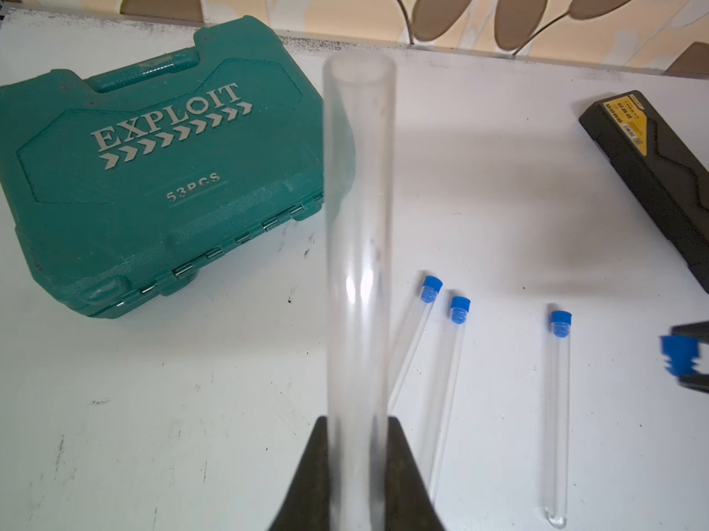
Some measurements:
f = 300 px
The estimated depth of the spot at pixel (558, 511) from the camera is 22.9 centimetres.
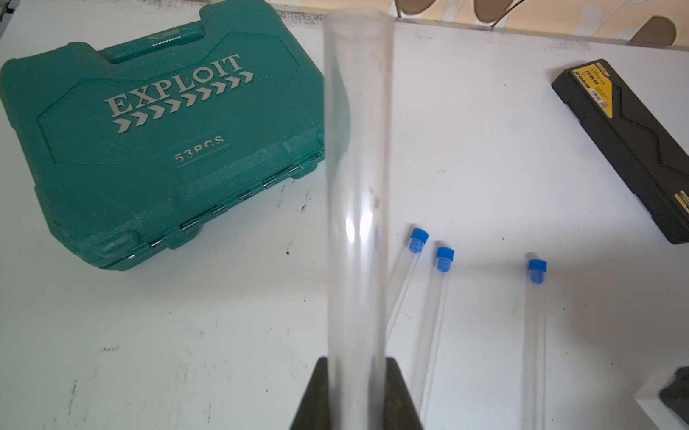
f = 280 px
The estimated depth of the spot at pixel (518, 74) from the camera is 39.6 centimetres.
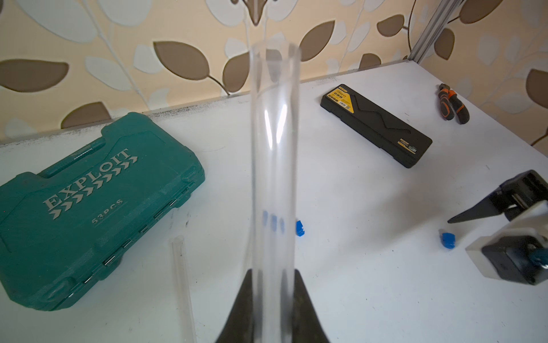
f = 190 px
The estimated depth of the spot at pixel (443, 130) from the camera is 47.1 centimetres.
